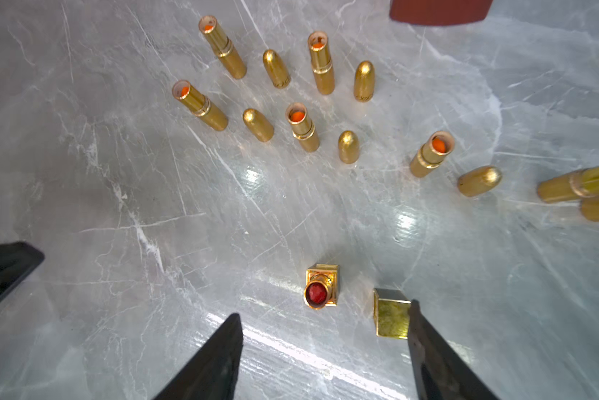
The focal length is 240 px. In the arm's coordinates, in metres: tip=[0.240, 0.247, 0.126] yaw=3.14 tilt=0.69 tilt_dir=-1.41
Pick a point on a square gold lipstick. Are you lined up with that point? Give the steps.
Square gold lipstick: at (321, 290)
Where the gripper would land, going straight down: (345, 281)
Offset right in the image ≈ -0.012 m
Offset up in the image ≈ 0.002 m
Image right, in the arm's axes = (cos(yaw), sin(yaw)) = (cos(3.14), sin(3.14)) = (-1.000, 0.002)
Image up, in the arm's axes = (-sin(yaw), cos(yaw)) = (-0.002, -1.000)
Move = offset right × image right + offset up × image up = -0.012 × (-1.000, 0.002) + 0.002 × (-0.002, -1.000) = (0.012, -0.002) m
Target = tip + move = (0.240, 0.247) + (0.012, -0.002) = (0.252, 0.245) m
Distance to move = √(0.012² + (-0.002)²) = 0.012 m
Lined up (within 0.02 m)? 0.012 < 0.02, so yes
